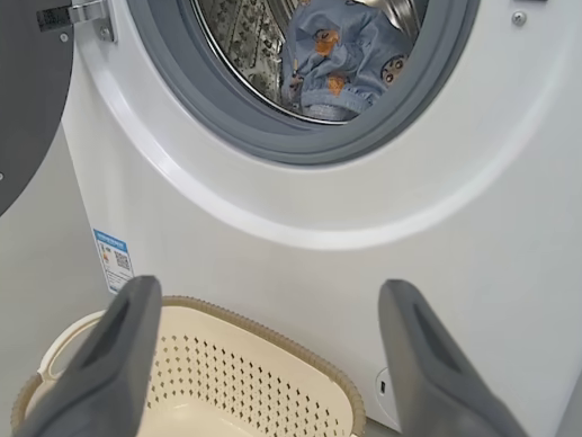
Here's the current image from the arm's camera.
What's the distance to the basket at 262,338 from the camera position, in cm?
54.2

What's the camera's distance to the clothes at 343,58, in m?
0.545

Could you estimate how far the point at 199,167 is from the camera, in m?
0.566

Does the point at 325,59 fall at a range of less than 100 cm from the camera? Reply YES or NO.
YES

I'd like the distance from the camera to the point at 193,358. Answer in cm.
60.6

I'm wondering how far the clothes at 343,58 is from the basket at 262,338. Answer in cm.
28.3

